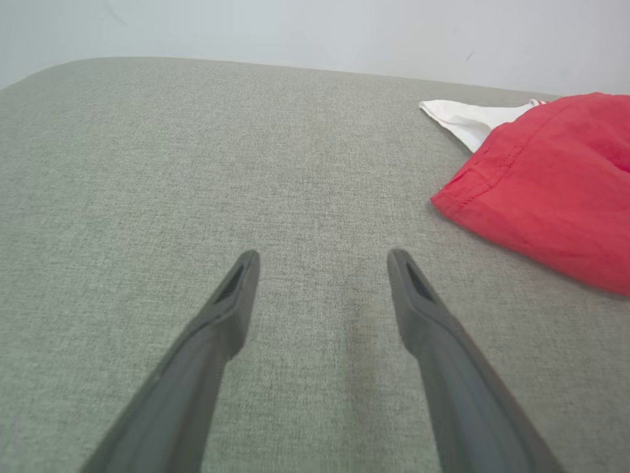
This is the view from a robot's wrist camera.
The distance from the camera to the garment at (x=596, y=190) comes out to one hundred eighty-six millimetres.
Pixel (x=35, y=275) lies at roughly one hundred fifty-two millimetres from the camera.
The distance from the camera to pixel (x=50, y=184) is one hundred ninety-three millimetres.
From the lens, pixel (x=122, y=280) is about one hundred fifty-three millimetres away.
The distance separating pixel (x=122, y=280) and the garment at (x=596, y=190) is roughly two hundred seventy millimetres.
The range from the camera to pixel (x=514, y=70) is five hundred fifty-seven millimetres.
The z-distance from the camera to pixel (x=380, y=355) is one hundred thirty-eight millimetres.
